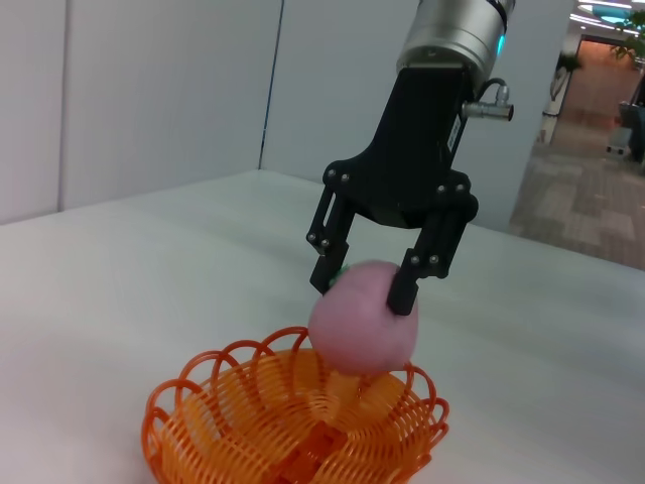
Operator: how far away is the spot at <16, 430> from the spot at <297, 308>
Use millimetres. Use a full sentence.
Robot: The distance from the spot at <297, 308> to the spot at <16, 430> is 226 mm.
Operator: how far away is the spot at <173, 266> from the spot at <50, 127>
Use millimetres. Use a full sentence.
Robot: The distance from the spot at <50, 127> to the spot at <173, 266> is 174 mm.
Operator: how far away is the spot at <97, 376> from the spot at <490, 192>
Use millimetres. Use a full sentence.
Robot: The distance from the spot at <490, 192> to the spot at <97, 376> is 592 mm.
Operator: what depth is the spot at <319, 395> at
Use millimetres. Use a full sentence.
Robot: The spot at <319, 395> lies at roughly 344 mm from the camera.
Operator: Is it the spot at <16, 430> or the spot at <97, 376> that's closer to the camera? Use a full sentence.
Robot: Between the spot at <16, 430> and the spot at <97, 376>, the lens is nearest to the spot at <16, 430>.
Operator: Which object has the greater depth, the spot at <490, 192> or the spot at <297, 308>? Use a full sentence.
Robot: Given the spot at <490, 192> and the spot at <297, 308>, the farther one from the lens is the spot at <490, 192>.
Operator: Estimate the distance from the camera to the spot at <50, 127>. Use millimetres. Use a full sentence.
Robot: Measured from the camera, the spot at <50, 127> is 554 mm away.
